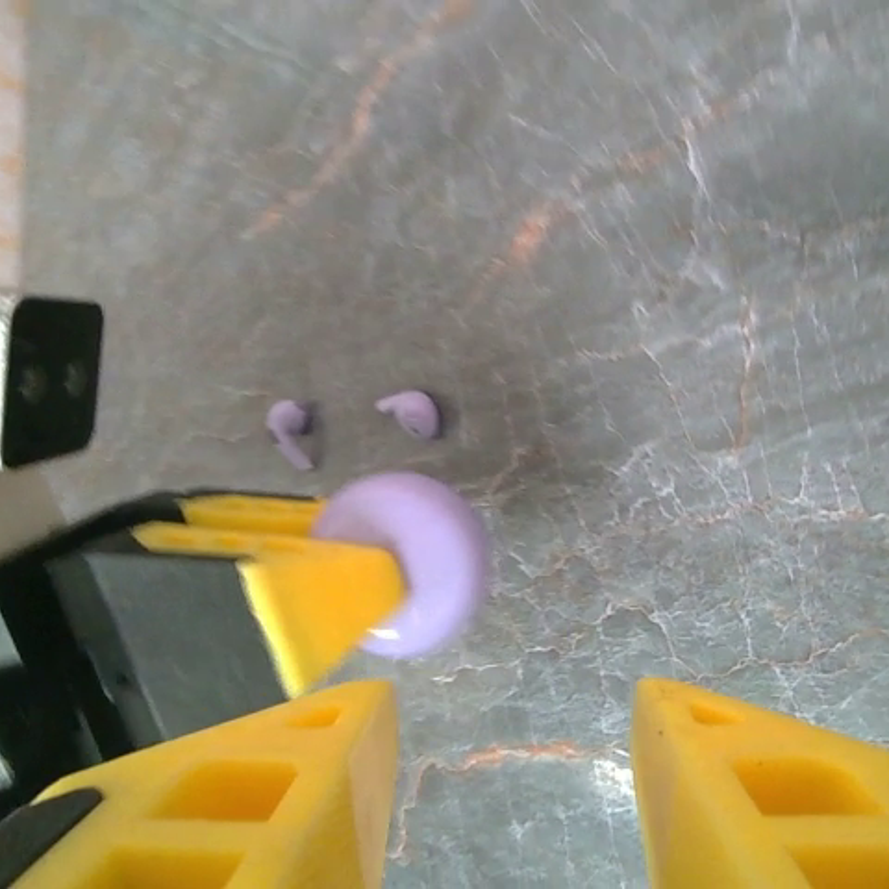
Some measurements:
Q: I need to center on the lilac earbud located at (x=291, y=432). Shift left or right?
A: Left, that's it.
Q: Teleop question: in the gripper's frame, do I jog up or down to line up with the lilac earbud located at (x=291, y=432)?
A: It's down.
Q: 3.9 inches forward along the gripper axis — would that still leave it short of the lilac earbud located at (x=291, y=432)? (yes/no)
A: yes
